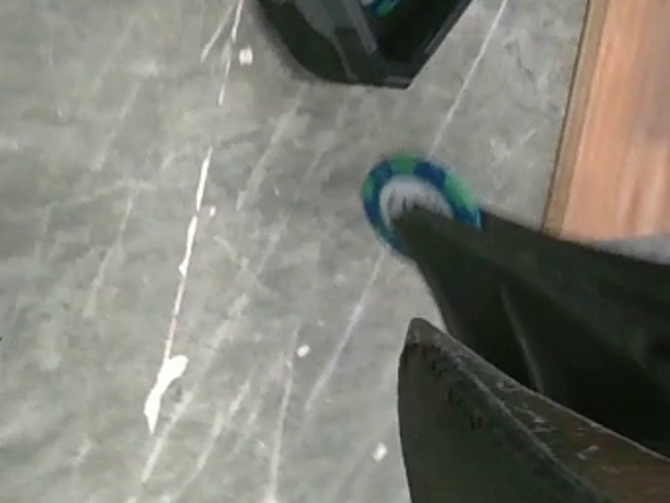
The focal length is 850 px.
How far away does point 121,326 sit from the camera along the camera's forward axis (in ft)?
1.013

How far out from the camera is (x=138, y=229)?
30.4cm

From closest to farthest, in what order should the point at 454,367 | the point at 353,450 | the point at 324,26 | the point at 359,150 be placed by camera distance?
1. the point at 454,367
2. the point at 324,26
3. the point at 359,150
4. the point at 353,450

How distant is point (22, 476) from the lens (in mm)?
290

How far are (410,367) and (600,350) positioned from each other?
0.350 ft

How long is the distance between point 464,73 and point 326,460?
0.210m

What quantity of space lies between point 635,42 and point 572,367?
1.291 feet

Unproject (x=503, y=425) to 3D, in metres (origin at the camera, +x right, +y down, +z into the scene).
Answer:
(0.019, 0.019, 0.099)

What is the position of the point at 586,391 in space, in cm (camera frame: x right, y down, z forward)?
(6.7, 3.8, 24.0)

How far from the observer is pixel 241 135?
0.333 metres

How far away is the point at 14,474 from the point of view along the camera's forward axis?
28.8 cm

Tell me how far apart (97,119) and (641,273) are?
0.173 meters

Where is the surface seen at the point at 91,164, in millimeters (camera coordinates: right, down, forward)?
(-83, -29, 281)

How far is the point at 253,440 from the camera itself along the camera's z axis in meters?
0.386

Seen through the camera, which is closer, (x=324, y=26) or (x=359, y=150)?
(x=324, y=26)

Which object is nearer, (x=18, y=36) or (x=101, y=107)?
(x=18, y=36)

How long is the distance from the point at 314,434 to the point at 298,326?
64mm

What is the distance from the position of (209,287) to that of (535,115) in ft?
0.855

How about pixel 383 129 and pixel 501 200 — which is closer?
pixel 383 129

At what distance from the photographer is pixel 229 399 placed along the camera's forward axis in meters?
0.366

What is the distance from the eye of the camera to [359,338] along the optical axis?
1.415 ft

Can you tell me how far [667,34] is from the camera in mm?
609

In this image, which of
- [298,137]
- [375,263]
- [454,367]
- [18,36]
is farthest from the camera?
[375,263]
